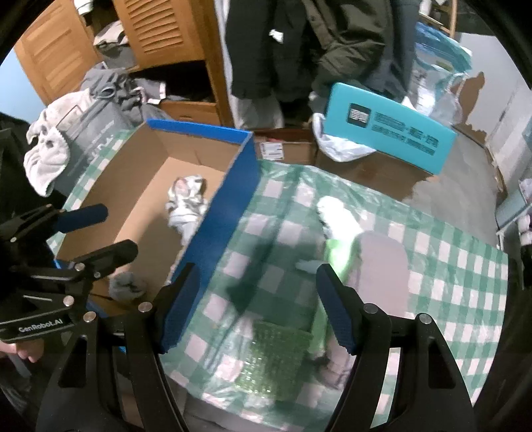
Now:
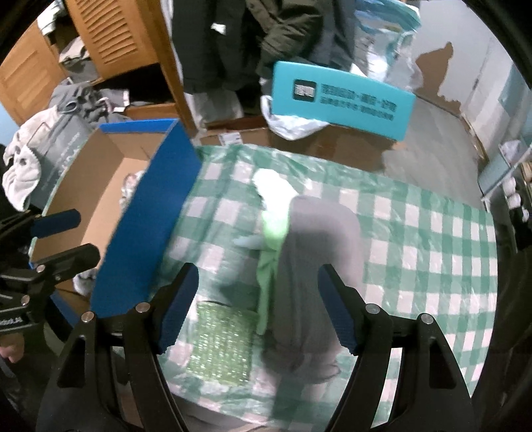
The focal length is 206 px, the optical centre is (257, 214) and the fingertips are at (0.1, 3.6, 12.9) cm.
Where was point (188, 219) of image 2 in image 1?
[246, 236]
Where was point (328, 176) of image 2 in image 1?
[381, 208]
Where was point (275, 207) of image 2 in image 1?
[340, 236]
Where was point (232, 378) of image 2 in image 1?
[280, 393]
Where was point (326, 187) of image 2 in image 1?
[378, 219]
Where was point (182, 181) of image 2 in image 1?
[242, 195]
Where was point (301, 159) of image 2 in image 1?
[359, 189]
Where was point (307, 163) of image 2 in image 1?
[364, 194]
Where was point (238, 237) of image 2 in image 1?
[299, 260]
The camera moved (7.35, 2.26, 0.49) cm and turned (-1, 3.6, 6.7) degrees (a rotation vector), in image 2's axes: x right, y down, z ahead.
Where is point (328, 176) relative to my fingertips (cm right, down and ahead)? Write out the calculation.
In image 1: (381, 208)
Lens distortion: too large to triangulate
Estimated depth ≈ 30.4 cm
Right of the camera ≈ 11.0 cm
Down from the camera ≈ -6.0 cm
From the fingertips = (right, down, depth) − fingertips = (11.0, -6.0, 30.4) − (0.1, 3.6, 12.9) = (10.9, -9.6, 17.5) cm
Between the fingers? no
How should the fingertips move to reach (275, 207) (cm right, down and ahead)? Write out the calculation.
In image 1: (340, 236)
Lens distortion: too large to triangulate
Estimated depth ≈ 26.2 cm
Right of the camera = (x − centre x) × depth ÷ focal length = (275 − 257) × 26.2 ÷ 206 = 2.3 cm
Down from the camera = (y − centre y) × depth ÷ focal length = (207 − 214) × 26.2 ÷ 206 = -0.9 cm
From the fingertips = (right, down, depth) − fingertips = (2.3, -0.9, 26.2) − (0.1, 3.6, 12.9) = (2.2, -4.5, 13.3) cm
Between the fingers? no
